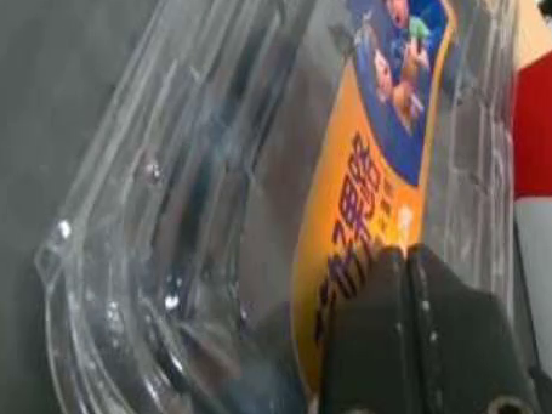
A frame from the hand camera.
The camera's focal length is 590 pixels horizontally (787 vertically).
distance the lid seen at (x=381, y=148) and the point at (x=52, y=63)
[A] 2.8 centimetres [B] 14.1 centimetres [C] 4.9 centimetres [D] 8.3 centimetres
D
How far does the point at (x=545, y=108) lie from the point of view of this shot?
[A] 21.5 centimetres [B] 14.3 centimetres [C] 9.5 centimetres [D] 32.2 centimetres
D
From the camera, how far is the lid seen at (x=381, y=148)?
[A] 60.5 centimetres [B] 31.0 centimetres [C] 8.2 centimetres [D] 15.9 centimetres
D
What distance separates the point at (x=5, y=46) from the camera?
[A] 10.6 centimetres [B] 5.0 centimetres
A
What is the distance between the point at (x=354, y=282) and the point at (x=66, y=20), measured point to point?
[A] 12.9 centimetres [B] 4.3 centimetres [C] 7.4 centimetres
C
